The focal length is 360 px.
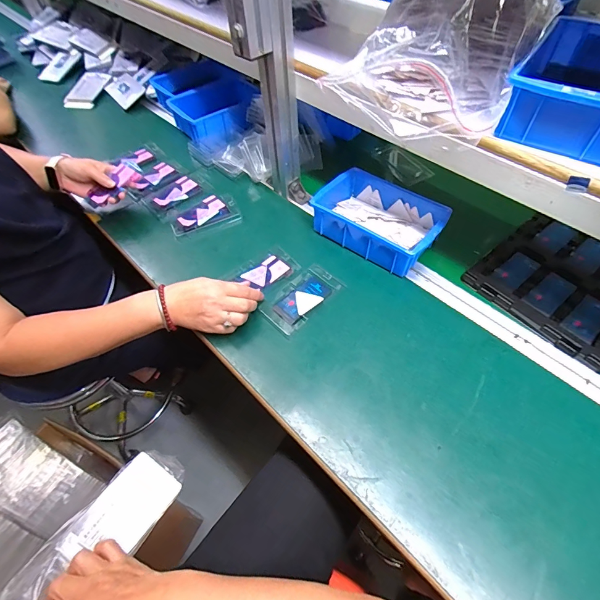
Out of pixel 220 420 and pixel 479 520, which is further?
pixel 220 420

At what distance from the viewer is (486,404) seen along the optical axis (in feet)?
1.48

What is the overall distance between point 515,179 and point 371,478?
0.38 metres

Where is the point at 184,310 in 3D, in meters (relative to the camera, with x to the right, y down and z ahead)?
(-0.162, 0.015, 0.500)

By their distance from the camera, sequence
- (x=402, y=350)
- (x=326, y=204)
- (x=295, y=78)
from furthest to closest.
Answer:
(x=326, y=204)
(x=295, y=78)
(x=402, y=350)

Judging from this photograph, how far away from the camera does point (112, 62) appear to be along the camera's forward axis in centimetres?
101.4

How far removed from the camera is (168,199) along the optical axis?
703 mm

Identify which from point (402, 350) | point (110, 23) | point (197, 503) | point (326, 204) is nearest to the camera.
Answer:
point (402, 350)

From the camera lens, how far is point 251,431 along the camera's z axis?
1294 mm

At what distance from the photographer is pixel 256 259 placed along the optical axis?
2.001 ft

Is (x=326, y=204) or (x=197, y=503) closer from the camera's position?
(x=326, y=204)

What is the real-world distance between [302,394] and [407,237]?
0.31m

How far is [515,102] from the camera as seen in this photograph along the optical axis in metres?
0.36

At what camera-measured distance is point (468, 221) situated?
73.1 cm

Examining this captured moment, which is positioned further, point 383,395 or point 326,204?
point 326,204

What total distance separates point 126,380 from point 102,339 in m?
0.63

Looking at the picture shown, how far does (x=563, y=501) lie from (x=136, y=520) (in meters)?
0.50

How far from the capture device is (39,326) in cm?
46.3

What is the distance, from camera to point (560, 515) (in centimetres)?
38.4

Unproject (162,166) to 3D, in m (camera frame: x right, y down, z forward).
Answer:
(-0.294, -0.284, 0.759)

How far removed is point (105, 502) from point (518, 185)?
612 millimetres

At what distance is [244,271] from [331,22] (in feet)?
1.47

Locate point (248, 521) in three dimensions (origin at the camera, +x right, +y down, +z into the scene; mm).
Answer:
(-69, 296, 476)
